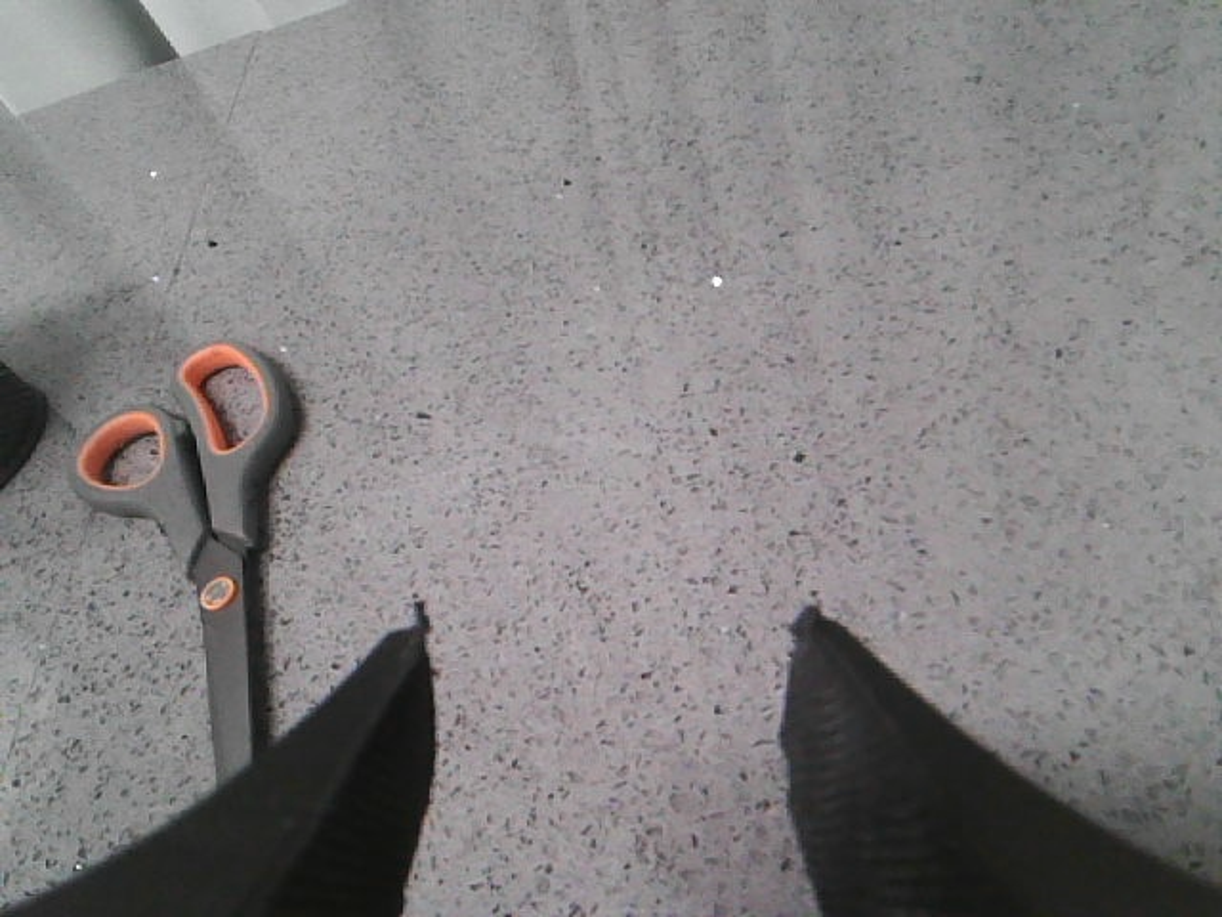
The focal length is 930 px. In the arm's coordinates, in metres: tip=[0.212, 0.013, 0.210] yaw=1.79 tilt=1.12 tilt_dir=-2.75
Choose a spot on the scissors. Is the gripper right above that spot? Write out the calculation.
Scissors: pixel (205, 488)
Going straight down, the gripper lands at: (793, 908)
Error right in the picture ≈ -0.173 m
Error up in the picture ≈ 0.145 m
Picture right, in the arm's axes = (cos(yaw), sin(yaw)) = (cos(1.79), sin(1.79)) = (-0.217, 0.976)
Picture up, in the arm's axes = (-sin(yaw), cos(yaw)) = (-0.976, -0.217)
Move = error right × picture right + error up × picture up = -0.173 × (-0.217, 0.976) + 0.145 × (-0.976, -0.217) = (-0.104, -0.200) m
New position = tip + move = (0.212, 0.013) + (-0.104, -0.200) = (0.108, -0.187) m
Distance to move = √((-0.104)² + (-0.200)²) = 0.225 m
Lined up (within 0.02 m)? 0.225 ≥ 0.02, so no
